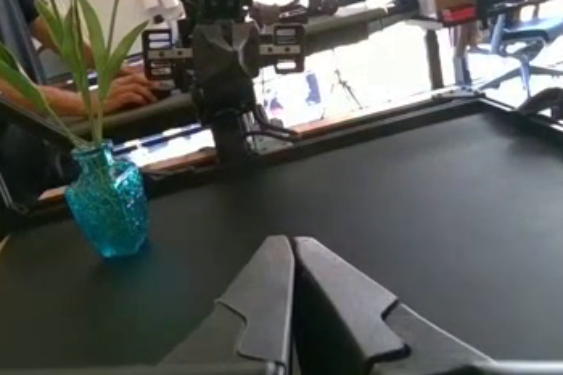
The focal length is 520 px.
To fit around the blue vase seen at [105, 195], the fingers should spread 80 mm.
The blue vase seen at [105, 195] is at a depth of 568 mm.
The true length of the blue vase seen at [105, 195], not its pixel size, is 127 mm.
